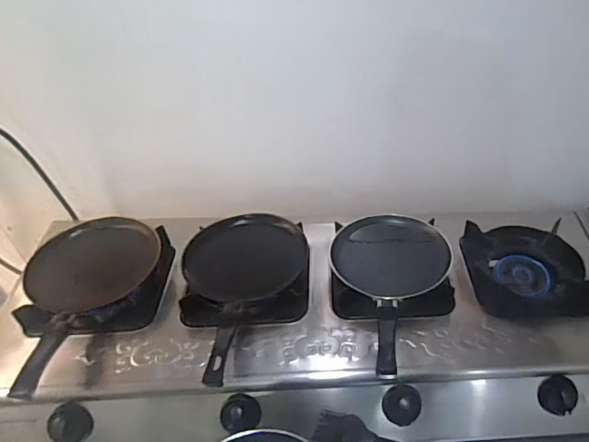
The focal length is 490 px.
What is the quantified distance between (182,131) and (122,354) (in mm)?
523

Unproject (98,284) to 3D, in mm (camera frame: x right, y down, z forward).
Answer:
(-273, 95, 752)

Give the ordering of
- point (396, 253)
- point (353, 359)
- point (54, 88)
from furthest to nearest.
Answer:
point (54, 88)
point (396, 253)
point (353, 359)

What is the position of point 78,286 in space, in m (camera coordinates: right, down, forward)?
(-0.300, 0.098, 0.753)

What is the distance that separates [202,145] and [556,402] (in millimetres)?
821

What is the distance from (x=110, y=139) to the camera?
3.479ft

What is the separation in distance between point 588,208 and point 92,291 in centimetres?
98.8

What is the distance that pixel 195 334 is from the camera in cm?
71.3

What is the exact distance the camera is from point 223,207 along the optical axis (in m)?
1.119

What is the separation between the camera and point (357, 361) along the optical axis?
63.9cm

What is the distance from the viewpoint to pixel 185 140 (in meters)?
1.068

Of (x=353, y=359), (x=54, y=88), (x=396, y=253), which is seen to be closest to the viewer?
(x=353, y=359)

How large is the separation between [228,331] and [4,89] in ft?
2.188

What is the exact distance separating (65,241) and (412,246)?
51.4 centimetres

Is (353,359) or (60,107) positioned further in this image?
(60,107)

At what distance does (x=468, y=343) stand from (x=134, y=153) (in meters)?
0.778

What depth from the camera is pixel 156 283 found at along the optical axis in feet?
2.492

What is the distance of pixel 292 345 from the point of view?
2.177ft

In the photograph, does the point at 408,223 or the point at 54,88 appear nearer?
the point at 408,223

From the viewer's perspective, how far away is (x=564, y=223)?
0.955m

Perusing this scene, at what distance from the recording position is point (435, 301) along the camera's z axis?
0.678m

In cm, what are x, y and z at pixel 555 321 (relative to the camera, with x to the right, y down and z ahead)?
(39.9, 15.3, 67.8)

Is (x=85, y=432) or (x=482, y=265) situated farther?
(x=482, y=265)
